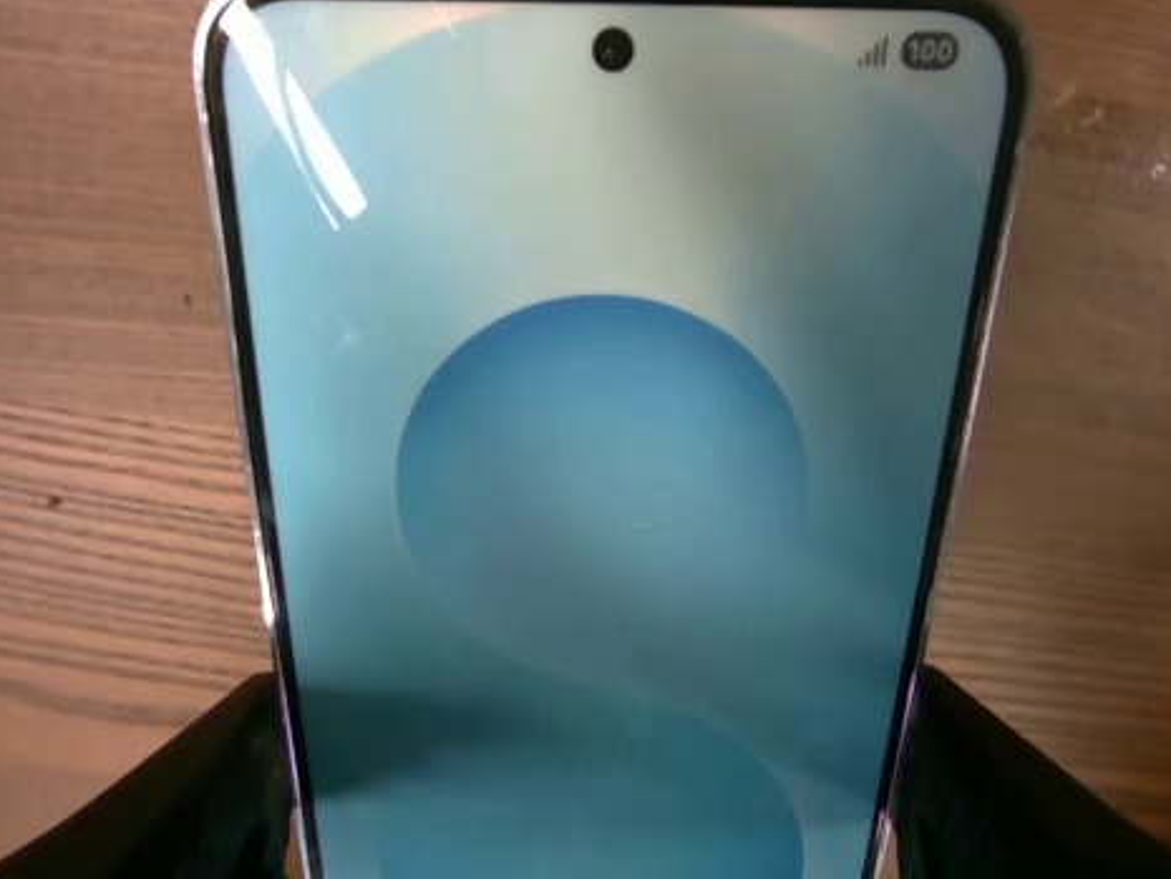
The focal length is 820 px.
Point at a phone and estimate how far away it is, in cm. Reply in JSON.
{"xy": [610, 207], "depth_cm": 6.9}
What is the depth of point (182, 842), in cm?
6.6
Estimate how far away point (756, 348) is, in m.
0.073
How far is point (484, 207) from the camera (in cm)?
6.9
